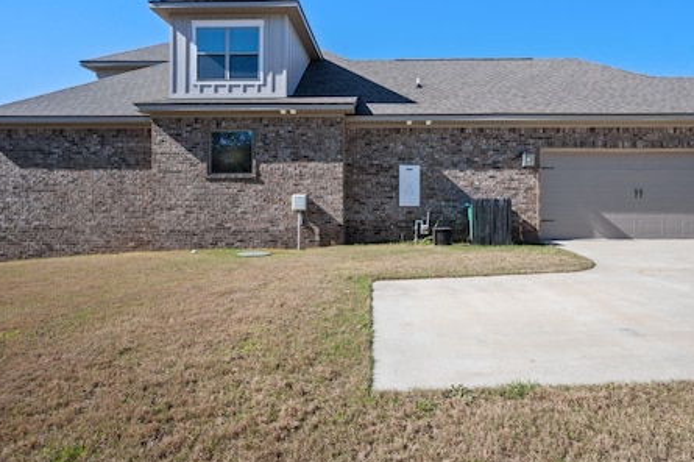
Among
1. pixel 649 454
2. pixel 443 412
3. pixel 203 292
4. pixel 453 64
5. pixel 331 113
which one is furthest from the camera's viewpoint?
pixel 453 64

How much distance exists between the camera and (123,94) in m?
14.4

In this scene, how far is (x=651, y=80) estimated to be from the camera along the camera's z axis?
14453mm

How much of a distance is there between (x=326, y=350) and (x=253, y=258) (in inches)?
252

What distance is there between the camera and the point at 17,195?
1349 centimetres

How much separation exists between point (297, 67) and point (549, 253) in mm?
9316

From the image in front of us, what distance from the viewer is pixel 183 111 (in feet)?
40.2

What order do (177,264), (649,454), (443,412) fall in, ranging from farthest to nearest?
(177,264)
(443,412)
(649,454)

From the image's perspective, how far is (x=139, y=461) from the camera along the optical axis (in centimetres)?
295

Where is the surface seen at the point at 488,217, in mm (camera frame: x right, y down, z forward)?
(3851, -387, 11883)

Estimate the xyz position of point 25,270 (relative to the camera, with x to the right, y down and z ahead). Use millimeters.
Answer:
(-6856, 807, 10144)

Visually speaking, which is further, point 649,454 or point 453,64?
point 453,64

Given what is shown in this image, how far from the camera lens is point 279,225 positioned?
1243 cm

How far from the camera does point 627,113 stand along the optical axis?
477 inches

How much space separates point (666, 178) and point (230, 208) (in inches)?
498

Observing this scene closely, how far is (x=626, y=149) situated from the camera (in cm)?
1249

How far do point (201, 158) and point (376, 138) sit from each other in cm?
491

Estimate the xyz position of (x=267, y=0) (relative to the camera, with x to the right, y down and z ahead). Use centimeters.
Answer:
(-211, -620, 1180)

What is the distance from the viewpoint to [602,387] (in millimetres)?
3330

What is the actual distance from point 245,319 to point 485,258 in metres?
5.70

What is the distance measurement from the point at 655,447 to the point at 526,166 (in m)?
11.0

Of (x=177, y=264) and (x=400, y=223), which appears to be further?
(x=400, y=223)
